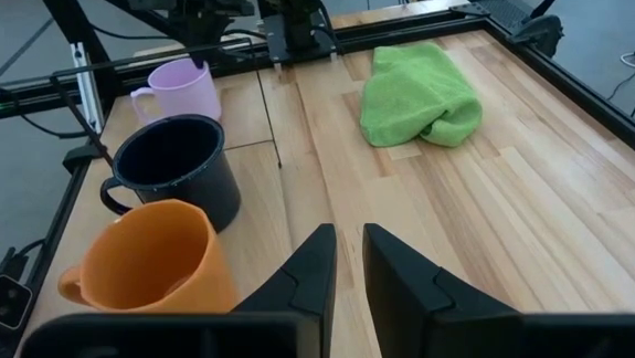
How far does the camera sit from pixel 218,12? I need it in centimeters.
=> About 49.0 centimetres.
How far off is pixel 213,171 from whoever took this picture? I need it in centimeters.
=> About 32.2 centimetres.
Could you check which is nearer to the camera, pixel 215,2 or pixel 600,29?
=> Pixel 215,2.
